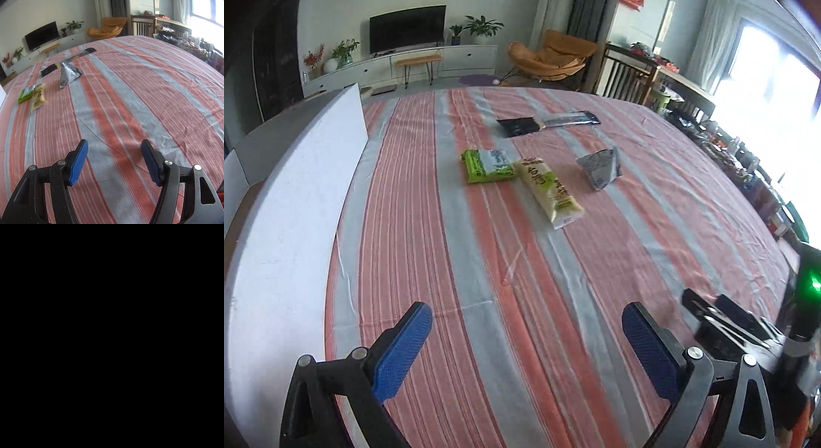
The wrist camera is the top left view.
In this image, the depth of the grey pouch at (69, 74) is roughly 209 mm.
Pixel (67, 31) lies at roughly 1914 mm from the camera.
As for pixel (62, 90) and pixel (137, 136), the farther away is pixel (62, 90).
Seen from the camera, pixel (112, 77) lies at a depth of 219 mm.
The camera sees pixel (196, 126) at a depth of 122 mm.
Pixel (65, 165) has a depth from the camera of 69 mm.
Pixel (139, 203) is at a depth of 76 mm.
